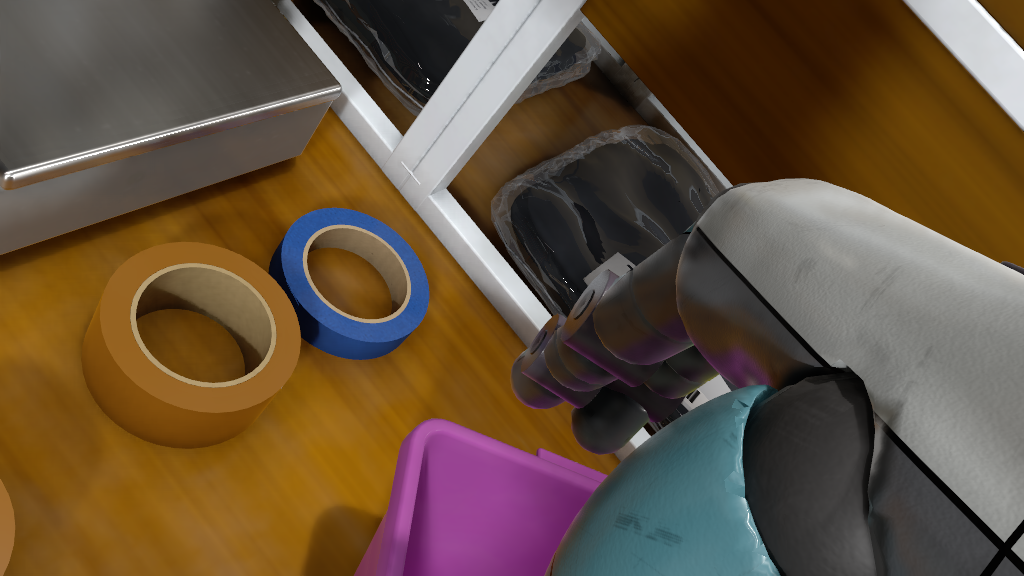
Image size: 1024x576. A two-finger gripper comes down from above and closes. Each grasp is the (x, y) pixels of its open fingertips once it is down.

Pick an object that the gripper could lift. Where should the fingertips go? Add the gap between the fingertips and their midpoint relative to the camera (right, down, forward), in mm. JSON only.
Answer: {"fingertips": [[63, 314], [155, 337]], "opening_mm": 49, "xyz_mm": [-228, 22, 486]}

